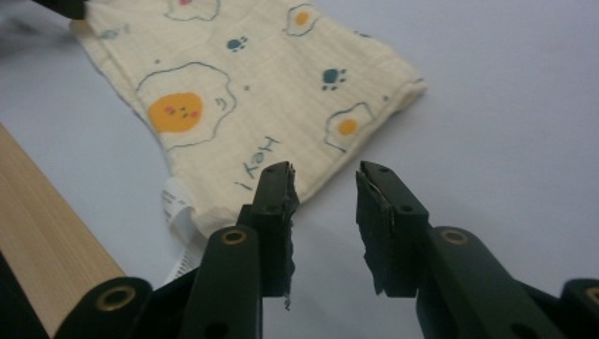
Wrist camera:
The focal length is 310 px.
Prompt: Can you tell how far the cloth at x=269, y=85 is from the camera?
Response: Roughly 0.21 m.

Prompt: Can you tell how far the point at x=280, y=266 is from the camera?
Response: Roughly 0.08 m.

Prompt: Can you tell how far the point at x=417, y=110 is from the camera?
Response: Roughly 0.17 m.

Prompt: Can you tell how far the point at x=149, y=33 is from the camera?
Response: Roughly 0.26 m.

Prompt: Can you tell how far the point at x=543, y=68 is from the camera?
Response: Roughly 0.17 m.

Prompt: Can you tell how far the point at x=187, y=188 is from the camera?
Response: Roughly 0.17 m.

